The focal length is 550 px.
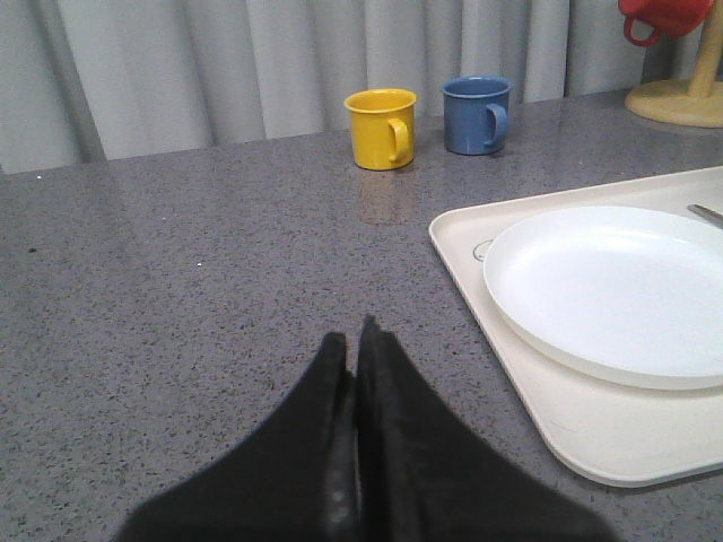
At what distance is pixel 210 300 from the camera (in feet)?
1.364

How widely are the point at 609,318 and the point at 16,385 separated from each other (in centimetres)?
38.0

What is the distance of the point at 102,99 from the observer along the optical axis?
0.659 metres

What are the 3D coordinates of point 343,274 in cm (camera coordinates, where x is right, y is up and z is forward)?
(-1.4, -2.3, 43.1)

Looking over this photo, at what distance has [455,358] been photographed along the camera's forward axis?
342 mm

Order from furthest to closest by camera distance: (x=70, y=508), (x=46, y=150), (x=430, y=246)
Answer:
(x=46, y=150) > (x=430, y=246) > (x=70, y=508)

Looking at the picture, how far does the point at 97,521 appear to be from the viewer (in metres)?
0.268

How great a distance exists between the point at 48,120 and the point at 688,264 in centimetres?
67.6

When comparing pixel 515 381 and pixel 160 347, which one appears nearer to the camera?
pixel 515 381

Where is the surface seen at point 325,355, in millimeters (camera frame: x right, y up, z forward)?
(-7, -22, 110)

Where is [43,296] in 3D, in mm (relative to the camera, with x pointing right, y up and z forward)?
(-251, -40, 440)

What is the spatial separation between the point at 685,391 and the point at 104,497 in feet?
1.013

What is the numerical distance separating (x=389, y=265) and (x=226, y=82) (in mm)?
384

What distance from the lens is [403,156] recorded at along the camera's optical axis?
1.949ft

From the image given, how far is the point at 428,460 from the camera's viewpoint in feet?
0.231

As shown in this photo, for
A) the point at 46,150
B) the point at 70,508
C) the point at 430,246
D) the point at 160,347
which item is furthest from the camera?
the point at 46,150

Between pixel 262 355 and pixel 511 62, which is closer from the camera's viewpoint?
pixel 262 355

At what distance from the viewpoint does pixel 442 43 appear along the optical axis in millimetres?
711

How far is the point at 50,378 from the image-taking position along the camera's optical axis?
0.357 metres

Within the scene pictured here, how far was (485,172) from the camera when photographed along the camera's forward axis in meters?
0.575

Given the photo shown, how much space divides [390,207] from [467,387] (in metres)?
0.239

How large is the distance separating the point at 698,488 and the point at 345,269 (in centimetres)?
26.4

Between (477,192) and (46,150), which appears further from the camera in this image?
(46,150)
